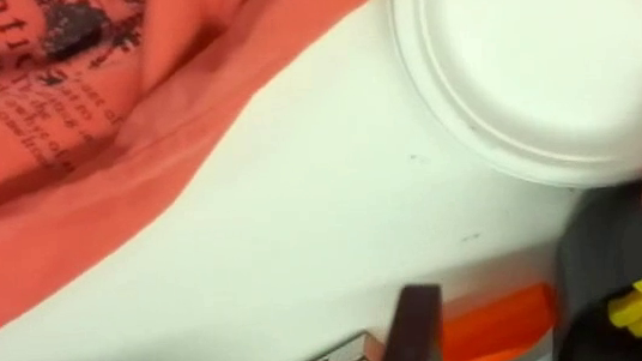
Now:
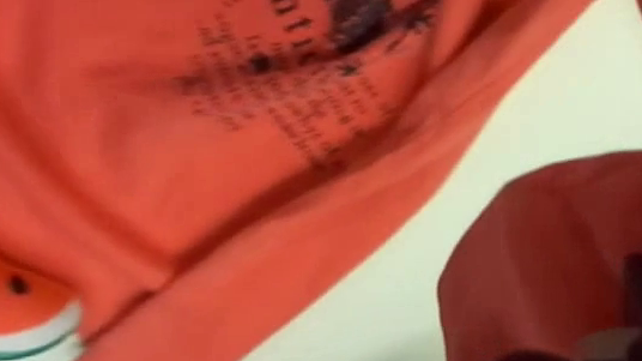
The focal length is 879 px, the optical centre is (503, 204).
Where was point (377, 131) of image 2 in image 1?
[104, 138]
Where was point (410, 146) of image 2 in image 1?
[128, 161]
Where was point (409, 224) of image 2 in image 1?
[148, 232]
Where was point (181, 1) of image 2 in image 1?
out of view
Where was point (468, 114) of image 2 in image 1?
[185, 137]
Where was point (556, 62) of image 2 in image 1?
[287, 93]
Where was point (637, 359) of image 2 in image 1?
on the gripper
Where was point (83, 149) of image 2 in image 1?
out of view
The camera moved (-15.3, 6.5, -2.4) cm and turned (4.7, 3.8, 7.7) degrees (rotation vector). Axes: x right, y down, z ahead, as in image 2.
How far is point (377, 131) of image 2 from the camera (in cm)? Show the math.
Match in image 1: (104, 138)
Lens distortion: small
With the camera's turn undone = (104, 138) rotated by (-4.7, -3.8, -7.7) degrees = (31, 269)
Disparity in x = 31 − 377 = -346 px
Pixels from centre = 31 − 503 = -472 px
Depth = (focal length × move right − pixels from centre × move ahead) ÷ disparity = (879 × (-15.3) − (-472) × (-2.4)) ÷ (-346) = (-13448.7 − 1132.8) ÷ (-346) = -14581.5 ÷ (-346) = 42.1 cm
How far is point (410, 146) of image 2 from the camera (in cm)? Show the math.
Match in image 1: (128, 161)
Lens distortion: small
With the camera's turn undone = (128, 161) rotated by (-4.7, -3.8, -7.7) degrees = (59, 289)
Disparity in x = 59 − 410 = -351 px
Pixels from centre = 59 − 503 = -444 px
Depth = (focal length × move right − pixels from centre × move ahead) ÷ disparity = (879 × (-15.3) − (-444) × (-2.4)) ÷ (-351) = (-13448.7 − 1065.6) ÷ (-351) = -14514.3 ÷ (-351) = 41.4 cm
